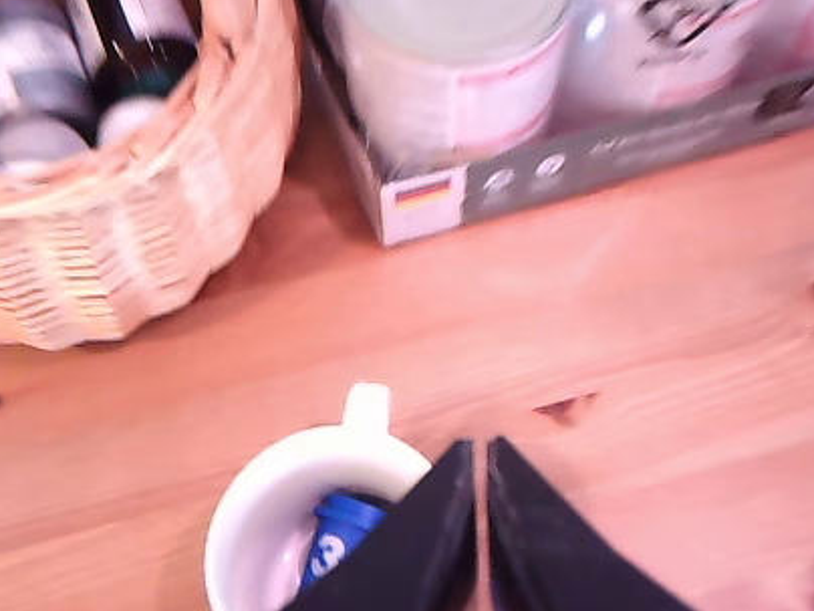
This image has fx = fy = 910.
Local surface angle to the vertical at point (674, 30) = 6°
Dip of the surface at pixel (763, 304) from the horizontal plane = 0°
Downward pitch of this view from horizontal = 62°
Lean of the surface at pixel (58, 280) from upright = 4°
